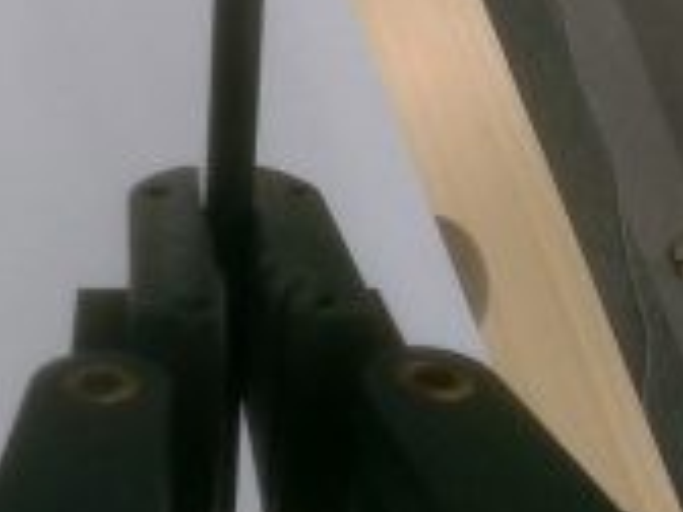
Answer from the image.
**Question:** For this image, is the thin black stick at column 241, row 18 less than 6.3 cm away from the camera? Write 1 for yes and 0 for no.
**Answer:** 0

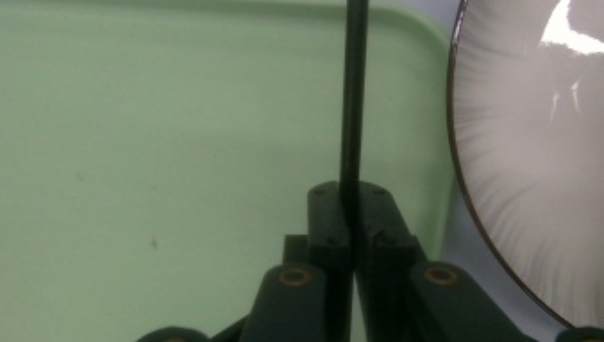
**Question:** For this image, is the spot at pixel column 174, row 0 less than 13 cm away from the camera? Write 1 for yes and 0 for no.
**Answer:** 0

